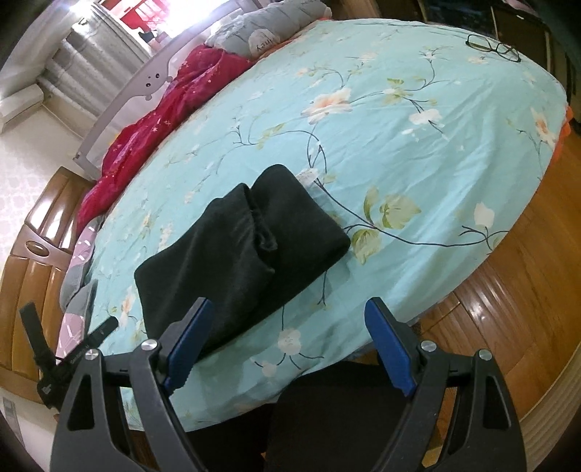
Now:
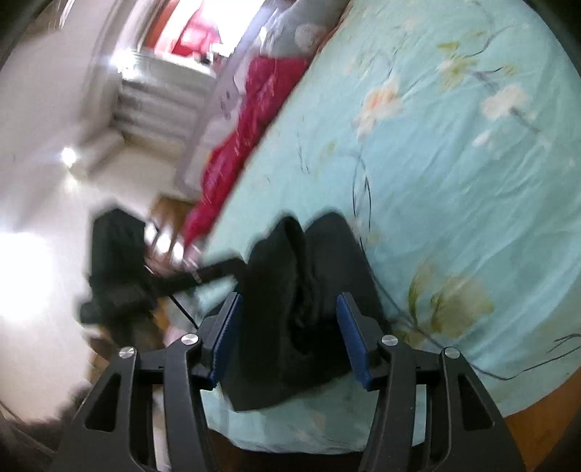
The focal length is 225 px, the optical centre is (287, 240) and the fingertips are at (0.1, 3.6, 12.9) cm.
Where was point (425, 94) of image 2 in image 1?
[370, 104]
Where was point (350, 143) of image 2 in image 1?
[300, 125]
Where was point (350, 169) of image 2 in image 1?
[302, 141]
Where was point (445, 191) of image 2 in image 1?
[382, 154]
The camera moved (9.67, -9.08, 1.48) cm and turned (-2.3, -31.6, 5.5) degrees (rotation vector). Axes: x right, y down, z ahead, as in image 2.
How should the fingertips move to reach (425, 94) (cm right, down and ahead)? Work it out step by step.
In image 1: (370, 104)
Lens distortion: too large to triangulate
Depth by eye: about 15.6 cm
Right of the camera: about 13.7 cm
Down from the camera: about -14.5 cm
From the fingertips = (right, down, depth) - fingertips = (13.7, -14.5, 15.6) - (0.1, 3.6, 12.9) = (13.6, -18.1, 2.7) cm
Between the fingers? no
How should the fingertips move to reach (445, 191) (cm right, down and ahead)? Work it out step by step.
In image 1: (382, 154)
Lens distortion: noticeable, but triangulation still works here
With the camera's turn undone = (382, 154) rotated by (2.3, 31.6, -5.5) degrees = (590, 68)
Shift in x = 590 - 445 = 145 px
Pixels from centre = 590 - 287 = 303 px
Depth = (focal length * move right - pixels from centre * move ahead) / shift = (225 * 9.67 - 303 * 1.48) / 145 = (2175.75 - 448.44) / 145 = 1727.31 / 145 = 11.9 cm
Right of the camera: about 10.4 cm
Down from the camera: about -3.2 cm
From the fingertips = (right, down, depth) - fingertips = (10.4, -3.2, 11.9) - (0.1, 3.6, 12.9) = (10.3, -6.8, -1.0) cm
Between the fingers? no
